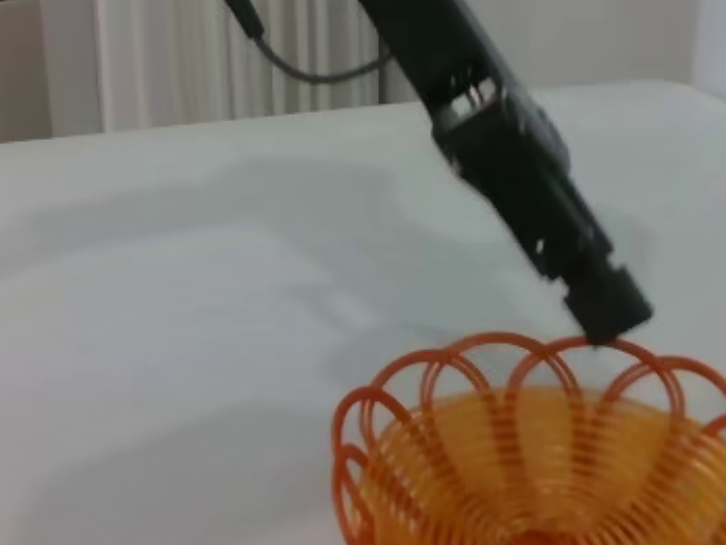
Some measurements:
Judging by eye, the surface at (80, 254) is 22 inches from the camera.
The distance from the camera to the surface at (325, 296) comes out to 20 inches.
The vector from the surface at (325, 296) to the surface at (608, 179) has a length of 8 inches.
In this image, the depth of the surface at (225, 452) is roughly 16 inches.
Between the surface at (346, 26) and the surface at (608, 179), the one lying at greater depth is the surface at (346, 26).
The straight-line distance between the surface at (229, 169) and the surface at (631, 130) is 9 inches.
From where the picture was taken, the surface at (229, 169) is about 26 inches away.
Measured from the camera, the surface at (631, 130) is 28 inches away.
